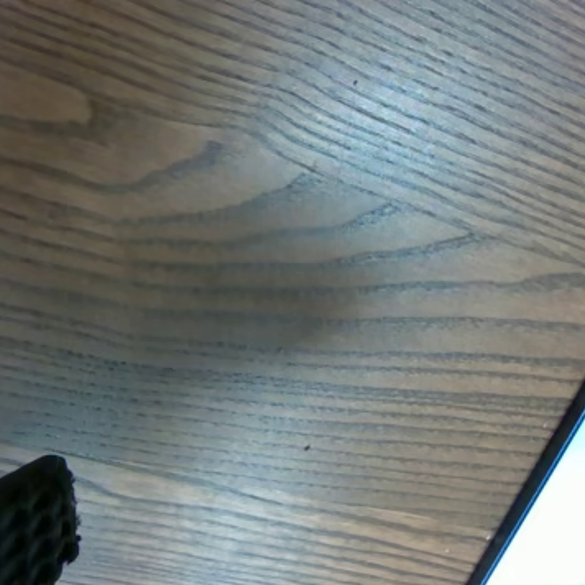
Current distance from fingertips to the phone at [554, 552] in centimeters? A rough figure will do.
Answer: 20
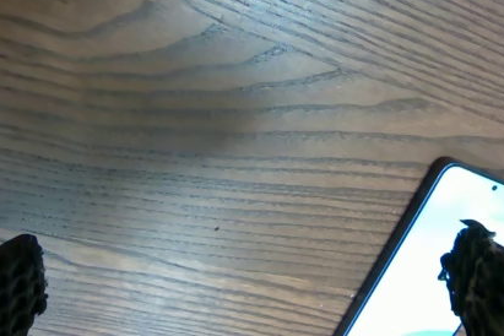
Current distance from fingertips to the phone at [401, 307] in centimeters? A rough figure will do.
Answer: 20
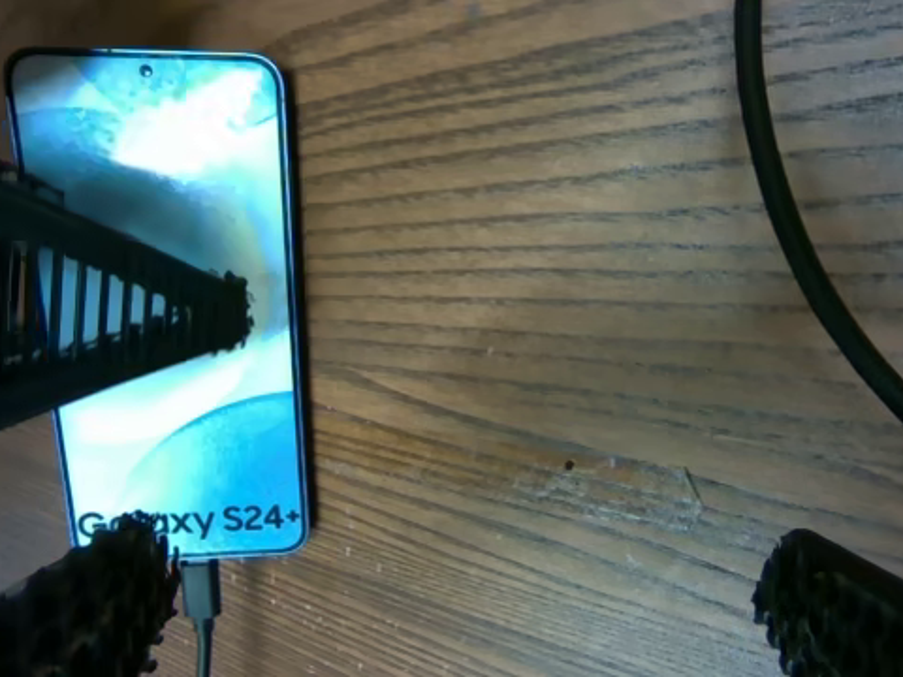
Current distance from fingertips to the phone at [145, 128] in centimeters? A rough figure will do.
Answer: 16
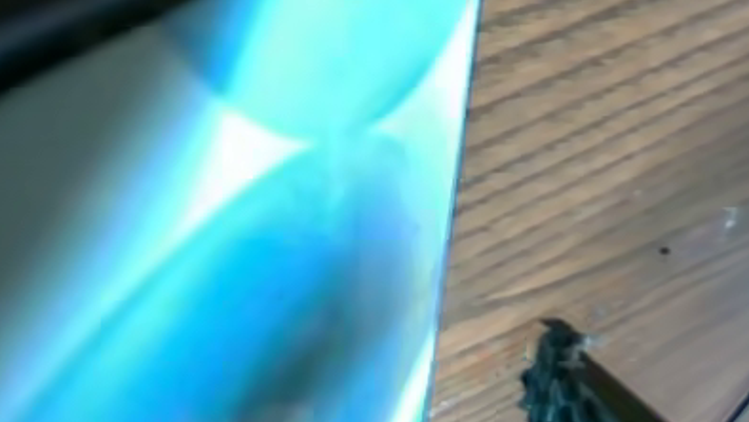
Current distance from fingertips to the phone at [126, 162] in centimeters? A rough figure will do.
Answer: 5
